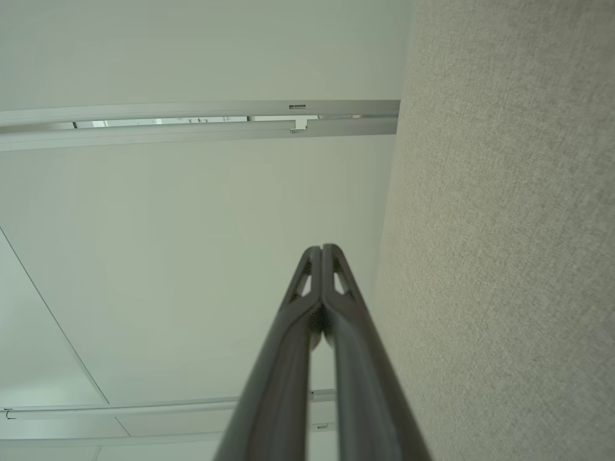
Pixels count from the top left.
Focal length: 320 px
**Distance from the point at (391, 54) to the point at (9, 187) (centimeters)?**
91.8 centimeters.

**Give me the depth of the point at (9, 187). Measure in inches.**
28.8 inches.

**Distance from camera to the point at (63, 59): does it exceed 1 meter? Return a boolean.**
False

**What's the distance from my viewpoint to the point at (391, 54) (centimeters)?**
62.8 centimeters.

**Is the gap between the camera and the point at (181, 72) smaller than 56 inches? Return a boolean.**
True

